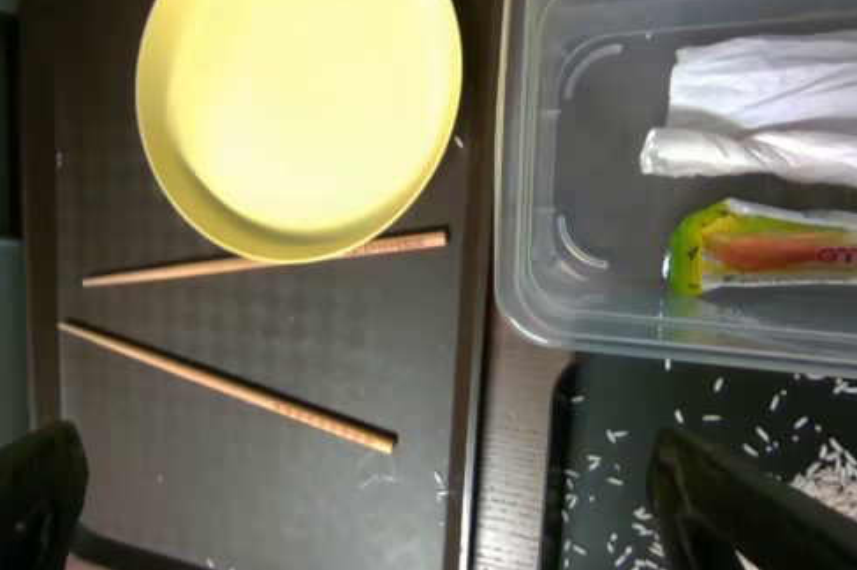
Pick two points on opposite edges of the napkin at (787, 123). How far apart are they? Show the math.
Actual size ≈ 5.5 cm
Edges: (783, 176), (794, 36)
Apparent size = √((794 − 783)² + (176 − 36)²) = 140 px
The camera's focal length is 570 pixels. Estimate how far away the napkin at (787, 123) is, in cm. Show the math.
Distance from the camera = focal length × actual size ÷ apparent size = 570 × 5.5 ÷ 140 = 22.4 cm
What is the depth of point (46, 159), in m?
0.375
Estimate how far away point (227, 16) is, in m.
0.320
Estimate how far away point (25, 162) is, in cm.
37.6
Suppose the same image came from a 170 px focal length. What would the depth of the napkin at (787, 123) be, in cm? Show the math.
Distance from the camera = focal length × actual size ÷ apparent size = 170 × 5.5 ÷ 140 = 6.7 cm
